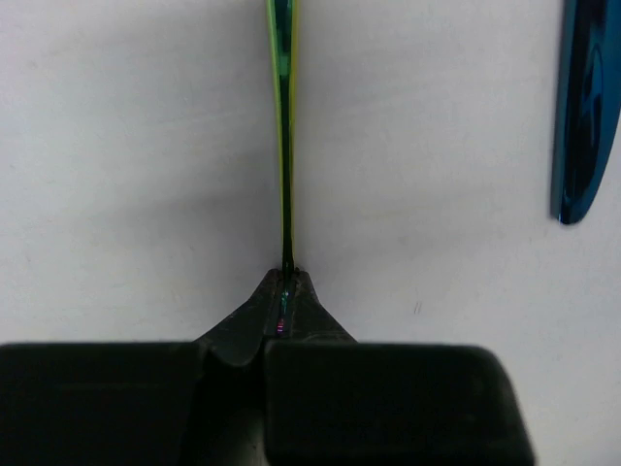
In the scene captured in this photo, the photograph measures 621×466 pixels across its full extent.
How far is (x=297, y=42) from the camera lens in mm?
104

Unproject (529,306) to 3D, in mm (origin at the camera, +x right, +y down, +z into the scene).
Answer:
(101, 31, 169)

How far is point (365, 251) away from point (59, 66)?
0.113 metres

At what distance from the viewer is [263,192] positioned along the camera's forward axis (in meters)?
0.128

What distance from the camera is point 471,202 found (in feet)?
0.448

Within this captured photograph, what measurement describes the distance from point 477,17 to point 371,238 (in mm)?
75

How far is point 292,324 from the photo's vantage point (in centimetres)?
9.0

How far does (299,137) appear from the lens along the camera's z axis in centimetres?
11.9

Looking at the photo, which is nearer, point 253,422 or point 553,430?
point 253,422

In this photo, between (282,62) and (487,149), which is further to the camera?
(487,149)

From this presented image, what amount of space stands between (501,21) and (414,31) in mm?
24

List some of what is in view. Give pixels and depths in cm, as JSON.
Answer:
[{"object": "iridescent utensil", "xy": [283, 136], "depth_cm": 11.8}, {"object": "blue knife", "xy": [586, 107], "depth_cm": 11.8}]

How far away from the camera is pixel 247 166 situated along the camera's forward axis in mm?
123

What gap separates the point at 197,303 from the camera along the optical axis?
0.502ft

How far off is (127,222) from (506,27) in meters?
0.132

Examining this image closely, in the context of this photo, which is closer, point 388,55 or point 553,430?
point 388,55

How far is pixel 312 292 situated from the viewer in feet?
0.387

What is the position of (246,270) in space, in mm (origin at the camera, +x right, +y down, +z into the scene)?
(-21, 13, 146)
